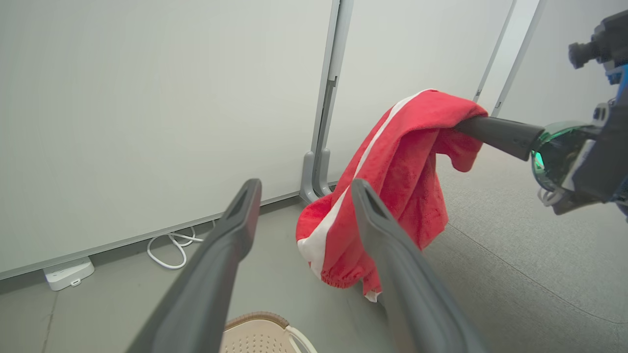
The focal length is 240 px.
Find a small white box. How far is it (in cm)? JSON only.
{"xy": [66, 273], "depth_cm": 55.3}
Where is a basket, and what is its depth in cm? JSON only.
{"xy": [260, 332], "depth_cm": 42.6}
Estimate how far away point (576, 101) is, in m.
1.028
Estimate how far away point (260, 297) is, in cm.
61.1
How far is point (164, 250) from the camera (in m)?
0.695
